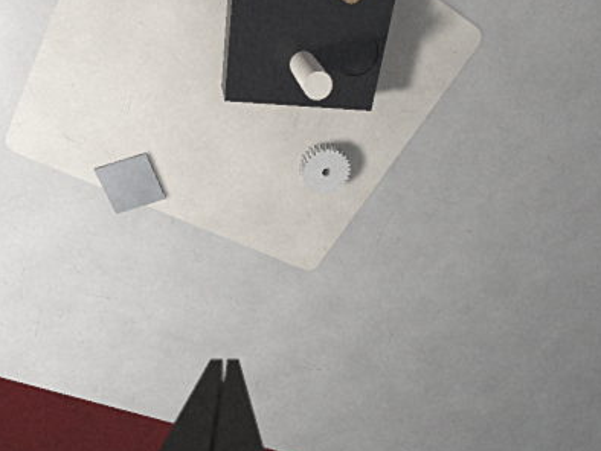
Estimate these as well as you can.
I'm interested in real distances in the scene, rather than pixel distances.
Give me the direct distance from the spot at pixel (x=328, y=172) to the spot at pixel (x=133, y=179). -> Approx. 21 centimeters.
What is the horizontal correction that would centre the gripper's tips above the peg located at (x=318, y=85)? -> Approx. 10 centimeters.
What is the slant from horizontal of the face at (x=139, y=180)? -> Approx. 0°.
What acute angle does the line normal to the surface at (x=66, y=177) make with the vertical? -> Approx. 4°.
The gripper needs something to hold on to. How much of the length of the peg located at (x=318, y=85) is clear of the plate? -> Approx. 7 centimeters.
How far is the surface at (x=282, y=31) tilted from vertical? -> Approx. 90°.
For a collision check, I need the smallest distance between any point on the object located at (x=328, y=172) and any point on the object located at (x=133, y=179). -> Approx. 15 centimeters.
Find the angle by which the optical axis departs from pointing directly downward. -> Approx. 34°.
